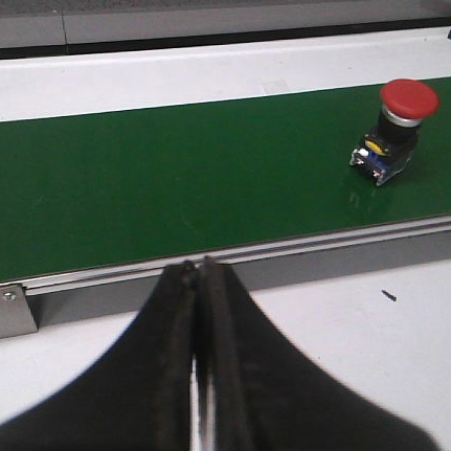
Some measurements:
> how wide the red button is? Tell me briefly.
Something like 1.4 inches.
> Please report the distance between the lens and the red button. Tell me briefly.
About 13.9 inches from the camera.
